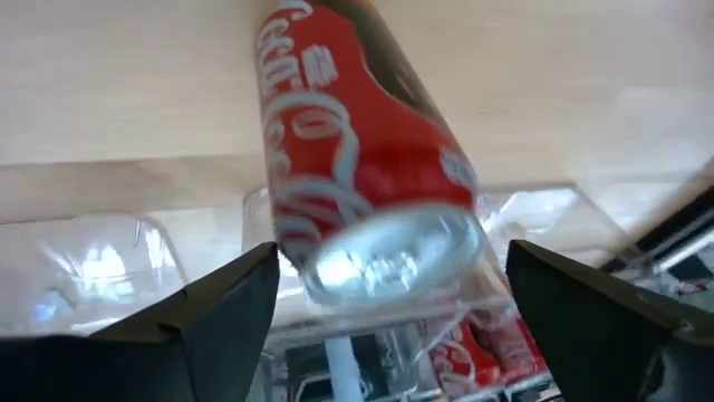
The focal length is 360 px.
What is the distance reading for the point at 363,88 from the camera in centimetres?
11.2

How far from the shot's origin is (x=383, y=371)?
0.432m

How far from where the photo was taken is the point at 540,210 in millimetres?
354

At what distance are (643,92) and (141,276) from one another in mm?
399

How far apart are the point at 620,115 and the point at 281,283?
0.312 m

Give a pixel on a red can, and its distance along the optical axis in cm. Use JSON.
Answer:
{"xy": [357, 156], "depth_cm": 9.8}

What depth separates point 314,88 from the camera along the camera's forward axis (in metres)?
0.116

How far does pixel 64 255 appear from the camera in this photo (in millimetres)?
247

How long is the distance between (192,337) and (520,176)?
0.297 m

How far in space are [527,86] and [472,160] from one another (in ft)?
0.208

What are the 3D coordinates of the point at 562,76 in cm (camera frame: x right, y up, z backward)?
(13.3, 7.9, -22.8)

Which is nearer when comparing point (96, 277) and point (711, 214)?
point (96, 277)

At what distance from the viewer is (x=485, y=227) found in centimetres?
35.2

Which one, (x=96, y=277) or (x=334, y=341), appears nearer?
(x=96, y=277)

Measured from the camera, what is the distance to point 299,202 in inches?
3.98

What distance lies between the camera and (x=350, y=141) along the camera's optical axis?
10.1 cm

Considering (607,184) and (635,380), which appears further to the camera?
(607,184)

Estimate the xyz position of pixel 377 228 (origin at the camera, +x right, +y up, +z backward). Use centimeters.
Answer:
(0.7, -0.7, -9.3)
